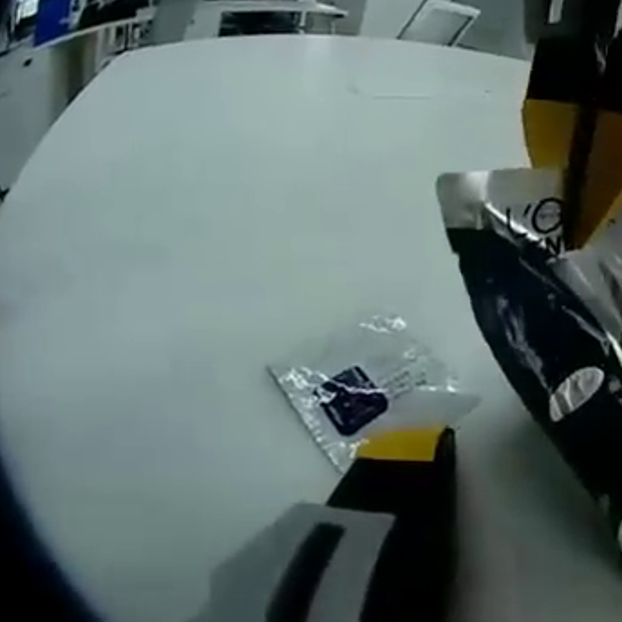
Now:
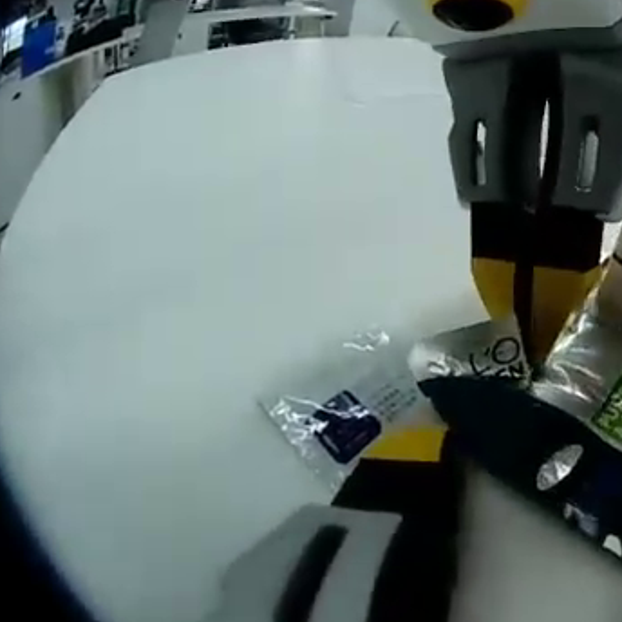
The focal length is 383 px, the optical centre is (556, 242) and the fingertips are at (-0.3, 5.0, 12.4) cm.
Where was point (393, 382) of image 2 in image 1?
[404, 364]
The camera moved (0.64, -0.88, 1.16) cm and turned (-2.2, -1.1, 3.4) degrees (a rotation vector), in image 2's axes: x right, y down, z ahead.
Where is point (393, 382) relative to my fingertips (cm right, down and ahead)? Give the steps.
Same point in image 1: (404, 364)
Lens distortion: too large to triangulate
Depth ≈ 13.2 cm
Right of the camera ≈ -6.3 cm
Down from the camera ≈ 5.4 cm
Offset = (right, down, depth) - fingertips = (-6.3, 5.4, 13.2) - (-0.3, 5.0, 12.4) = (-6.0, 0.4, 0.8) cm
If I closed now, would that point be between the fingertips? no
